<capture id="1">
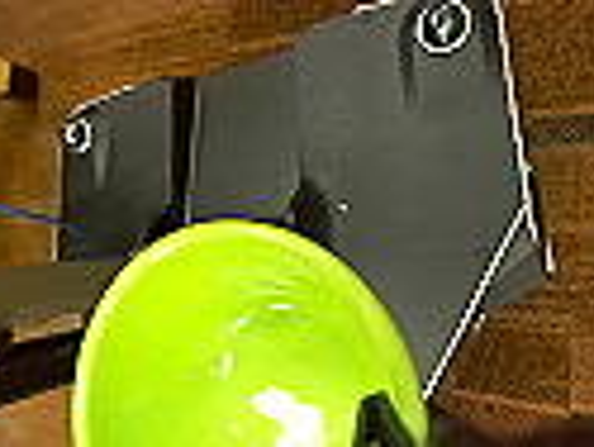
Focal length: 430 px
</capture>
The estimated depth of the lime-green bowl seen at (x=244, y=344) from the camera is 16cm.
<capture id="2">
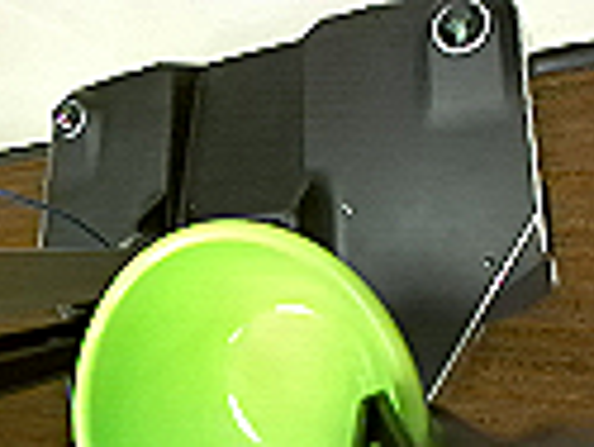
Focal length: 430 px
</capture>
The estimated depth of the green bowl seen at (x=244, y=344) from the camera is 18cm.
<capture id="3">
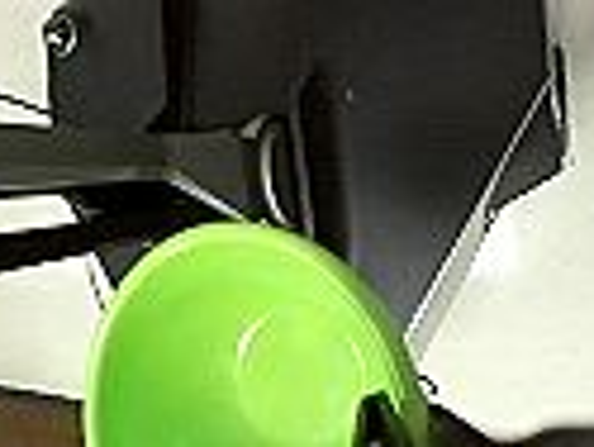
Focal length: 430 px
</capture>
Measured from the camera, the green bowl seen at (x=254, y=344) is 18cm away.
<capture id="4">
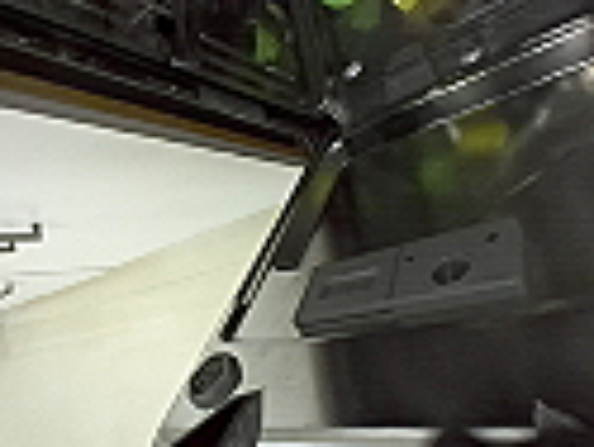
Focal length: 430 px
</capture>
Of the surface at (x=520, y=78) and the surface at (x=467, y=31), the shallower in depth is the surface at (x=520, y=78).
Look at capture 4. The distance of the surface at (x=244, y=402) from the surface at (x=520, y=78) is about 58cm.
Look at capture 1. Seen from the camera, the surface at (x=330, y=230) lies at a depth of 46cm.
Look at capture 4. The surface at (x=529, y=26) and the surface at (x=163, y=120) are 53cm apart.
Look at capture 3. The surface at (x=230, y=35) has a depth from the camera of 54cm.
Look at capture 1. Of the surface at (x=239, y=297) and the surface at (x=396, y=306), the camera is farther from the surface at (x=396, y=306).
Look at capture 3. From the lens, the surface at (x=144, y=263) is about 16cm away.
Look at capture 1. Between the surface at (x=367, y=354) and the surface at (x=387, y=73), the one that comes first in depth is the surface at (x=367, y=354).
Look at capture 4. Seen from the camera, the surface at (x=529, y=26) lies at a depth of 60cm.
